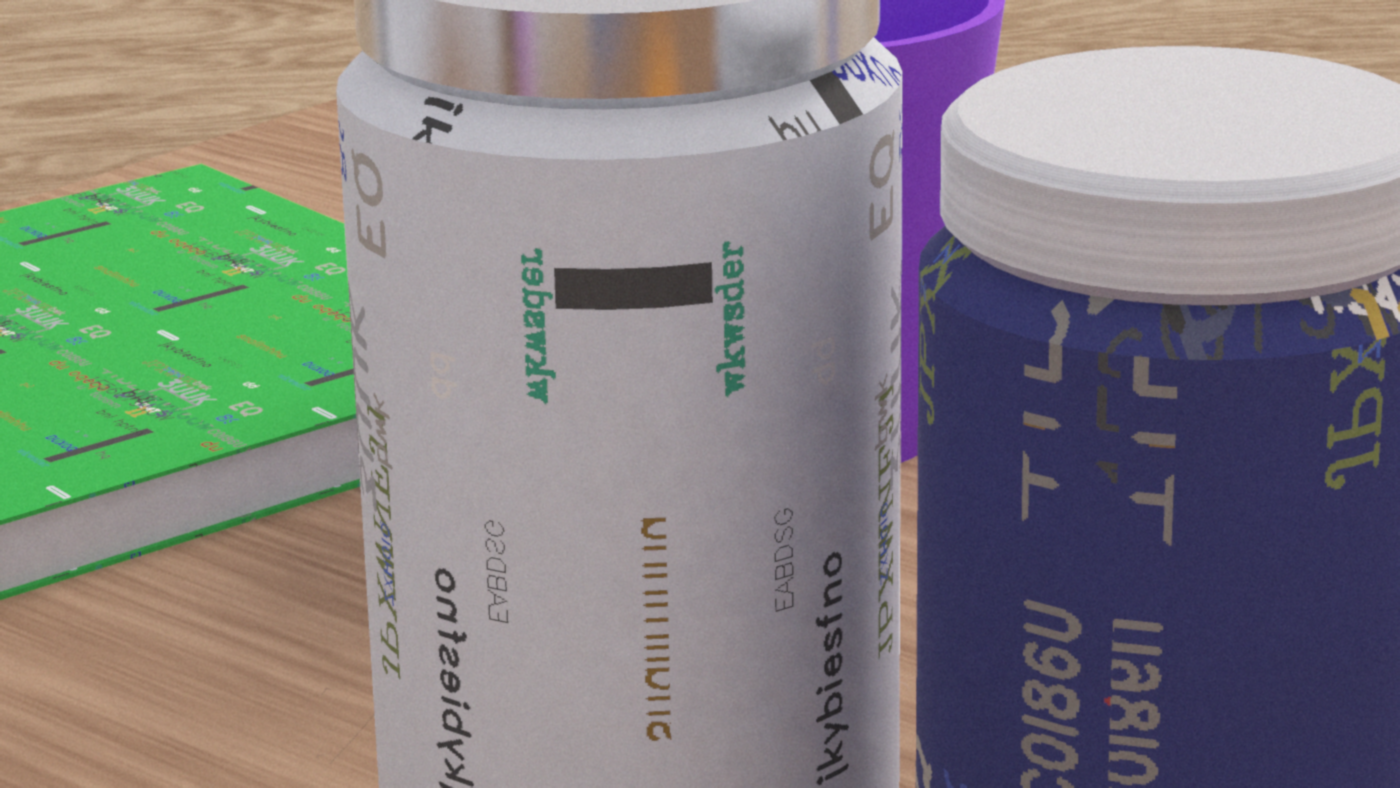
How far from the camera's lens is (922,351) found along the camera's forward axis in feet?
1.34

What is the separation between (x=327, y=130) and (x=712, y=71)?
0.47 meters

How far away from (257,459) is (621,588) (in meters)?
0.21

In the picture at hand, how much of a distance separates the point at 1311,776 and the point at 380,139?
0.14 m

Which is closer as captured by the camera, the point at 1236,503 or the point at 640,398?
the point at 1236,503

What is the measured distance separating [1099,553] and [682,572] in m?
0.07

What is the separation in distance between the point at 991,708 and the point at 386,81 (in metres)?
0.11

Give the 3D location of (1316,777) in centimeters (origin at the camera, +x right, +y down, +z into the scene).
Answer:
(7.5, 4.7, 40.1)

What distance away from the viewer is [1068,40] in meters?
3.60

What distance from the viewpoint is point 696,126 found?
41.7 cm

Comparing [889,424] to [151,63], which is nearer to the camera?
[889,424]

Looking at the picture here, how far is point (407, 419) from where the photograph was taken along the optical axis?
44.1 cm

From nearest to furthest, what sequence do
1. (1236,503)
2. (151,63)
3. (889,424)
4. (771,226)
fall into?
(1236,503) < (771,226) < (889,424) < (151,63)

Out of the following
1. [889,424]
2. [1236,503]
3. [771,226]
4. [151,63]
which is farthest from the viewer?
[151,63]

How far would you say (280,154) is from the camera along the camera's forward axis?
850 mm

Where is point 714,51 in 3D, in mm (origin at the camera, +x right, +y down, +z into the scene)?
(2, -43, 414)

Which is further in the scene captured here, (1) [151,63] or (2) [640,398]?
(1) [151,63]

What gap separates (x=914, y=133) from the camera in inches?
24.25

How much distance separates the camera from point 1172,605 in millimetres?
390

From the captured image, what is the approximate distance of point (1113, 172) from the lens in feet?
1.24

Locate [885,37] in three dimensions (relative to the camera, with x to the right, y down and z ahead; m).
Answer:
(0.038, -0.072, 0.670)

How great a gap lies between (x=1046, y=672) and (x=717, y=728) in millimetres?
61

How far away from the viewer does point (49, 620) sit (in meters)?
0.59
